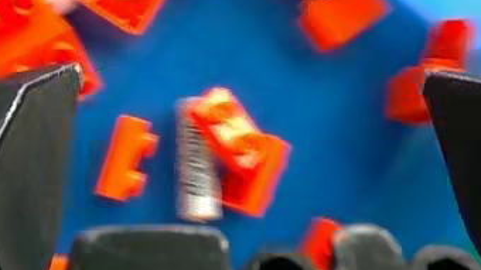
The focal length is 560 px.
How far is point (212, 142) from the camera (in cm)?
20.4
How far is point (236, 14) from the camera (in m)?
0.232
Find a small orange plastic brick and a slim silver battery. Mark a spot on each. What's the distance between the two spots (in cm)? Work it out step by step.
Small orange plastic brick: pixel (122, 184), depth ≈ 19.6 cm
Slim silver battery: pixel (197, 174), depth ≈ 20.1 cm
Offset across the image ≈ 2.6 cm
Depth offset = 20.1 - 19.6 = 0.5 cm
Distance = √(offset across the image² + depth offset²) = √(2.6² + 0.5²) = 2.6 cm
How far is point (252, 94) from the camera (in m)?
0.223
